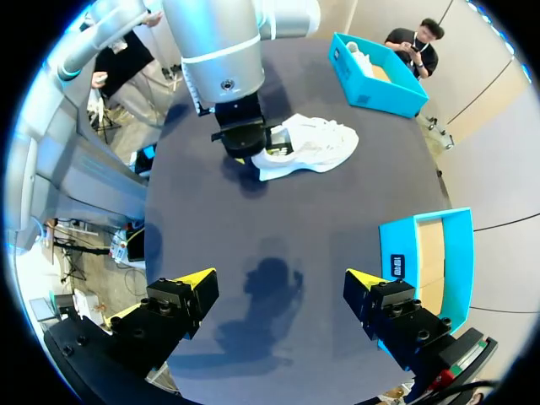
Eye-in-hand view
**Question:** depth of the spot at x=285, y=184
A. 17.1 inches
B. 8.4 inches
**Answer:** A. 17.1 inches

**Question:** What is the distance between the camera and the spot at x=374, y=255?
A. 9.1 inches
B. 15.9 inches
**Answer:** B. 15.9 inches

**Question:** what is the distance from camera to the spot at x=239, y=136 minus the distance to the spot at x=257, y=75
A. 2.6 inches
B. 3.7 inches
**Answer:** A. 2.6 inches

**Question:** distance camera the spot at x=396, y=180
A. 83.8 inches
B. 29.8 inches
C. 17.8 inches
D. 50.0 inches
**Answer:** C. 17.8 inches

